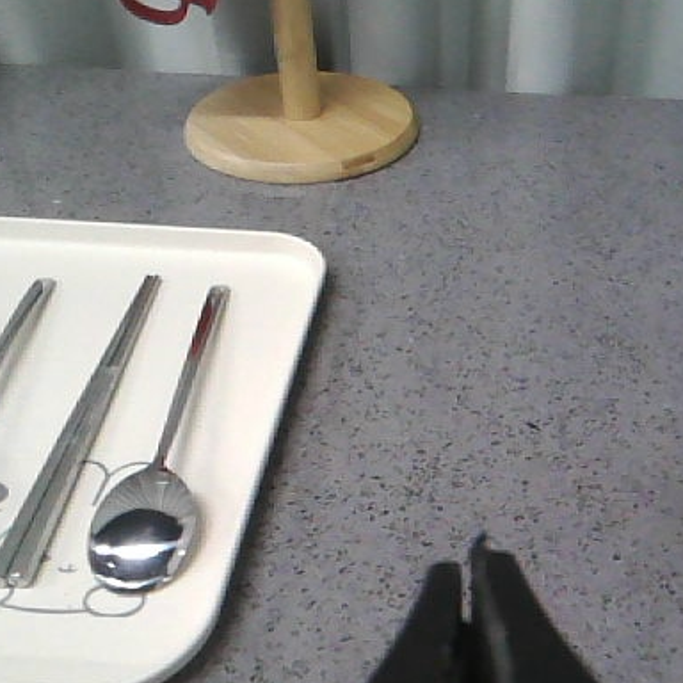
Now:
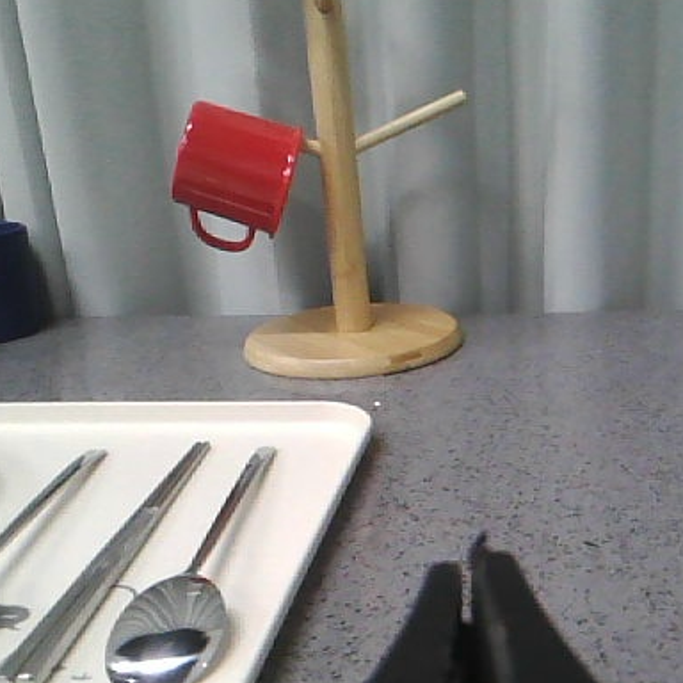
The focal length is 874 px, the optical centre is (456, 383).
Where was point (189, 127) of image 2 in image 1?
out of view
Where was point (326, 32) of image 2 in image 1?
out of view
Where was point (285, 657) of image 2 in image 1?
[252, 549]
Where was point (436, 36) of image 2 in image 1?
out of view
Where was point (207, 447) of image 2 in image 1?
[158, 282]
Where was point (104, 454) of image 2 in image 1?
[52, 285]
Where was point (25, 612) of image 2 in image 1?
[3, 490]
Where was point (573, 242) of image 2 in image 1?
[543, 17]
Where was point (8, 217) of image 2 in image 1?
out of view
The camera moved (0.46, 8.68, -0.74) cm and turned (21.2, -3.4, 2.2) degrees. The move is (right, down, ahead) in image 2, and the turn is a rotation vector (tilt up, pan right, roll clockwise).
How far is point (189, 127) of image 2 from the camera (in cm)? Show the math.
In image 1: out of view, so can't triangulate
Estimated depth ≈ 52.1 cm
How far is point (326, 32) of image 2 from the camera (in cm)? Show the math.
In image 1: out of view, so can't triangulate
Estimated depth ≈ 53.5 cm
